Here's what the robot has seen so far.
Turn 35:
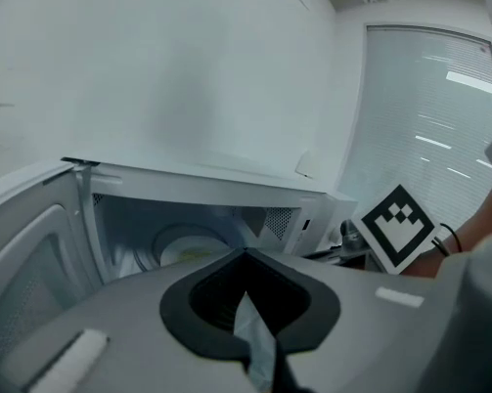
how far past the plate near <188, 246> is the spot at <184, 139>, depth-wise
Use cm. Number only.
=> 22.9
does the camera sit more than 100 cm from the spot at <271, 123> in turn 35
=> No.
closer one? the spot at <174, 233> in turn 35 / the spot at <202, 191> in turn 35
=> spot at <202, 191> in turn 35
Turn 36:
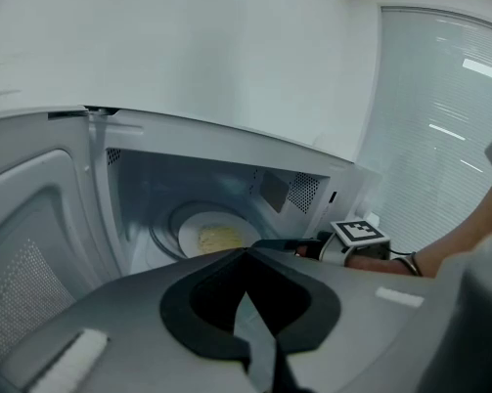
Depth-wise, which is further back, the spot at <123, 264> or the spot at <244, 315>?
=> spot at <244, 315>
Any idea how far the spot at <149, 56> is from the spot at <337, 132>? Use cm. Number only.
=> 115.6
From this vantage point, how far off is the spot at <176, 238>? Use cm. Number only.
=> 25.1
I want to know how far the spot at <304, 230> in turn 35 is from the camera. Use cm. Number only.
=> 26.8
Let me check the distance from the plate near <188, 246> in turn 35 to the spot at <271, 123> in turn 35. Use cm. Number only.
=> 73.5
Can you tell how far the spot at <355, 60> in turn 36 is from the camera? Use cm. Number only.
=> 66.0
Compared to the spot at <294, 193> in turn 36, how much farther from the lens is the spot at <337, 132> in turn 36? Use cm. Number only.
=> 62.4
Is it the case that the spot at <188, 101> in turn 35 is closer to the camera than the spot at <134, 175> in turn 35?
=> No.
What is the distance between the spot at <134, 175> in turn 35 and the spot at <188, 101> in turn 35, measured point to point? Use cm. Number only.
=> 50.0
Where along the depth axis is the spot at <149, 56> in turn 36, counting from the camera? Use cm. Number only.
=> 28.7
